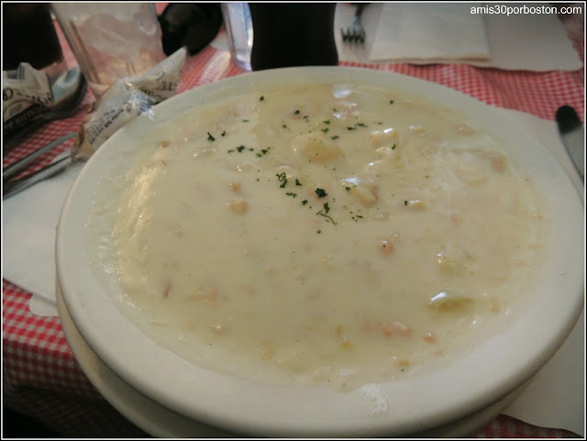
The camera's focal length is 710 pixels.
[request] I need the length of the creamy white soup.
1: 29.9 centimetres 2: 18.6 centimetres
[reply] 2
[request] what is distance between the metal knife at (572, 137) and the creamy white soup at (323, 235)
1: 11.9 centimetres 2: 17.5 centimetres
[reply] 2
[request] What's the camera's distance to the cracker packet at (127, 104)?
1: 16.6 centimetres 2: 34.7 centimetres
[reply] 2
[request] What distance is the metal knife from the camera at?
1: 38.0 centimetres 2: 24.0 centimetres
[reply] 1
